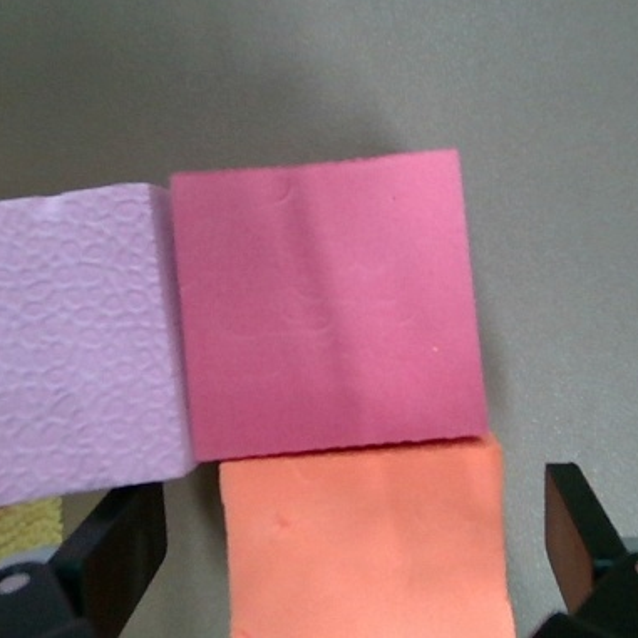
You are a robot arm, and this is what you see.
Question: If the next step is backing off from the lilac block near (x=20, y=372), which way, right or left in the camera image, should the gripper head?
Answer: Right.

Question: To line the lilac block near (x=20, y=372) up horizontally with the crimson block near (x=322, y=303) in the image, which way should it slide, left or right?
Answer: Right.

